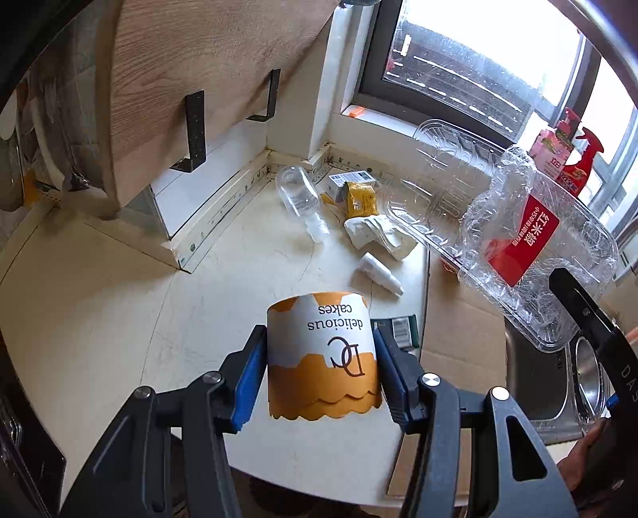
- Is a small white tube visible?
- Yes
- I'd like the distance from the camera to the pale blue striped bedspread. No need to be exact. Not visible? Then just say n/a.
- n/a
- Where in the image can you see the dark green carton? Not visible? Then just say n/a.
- (401,331)
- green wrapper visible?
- No
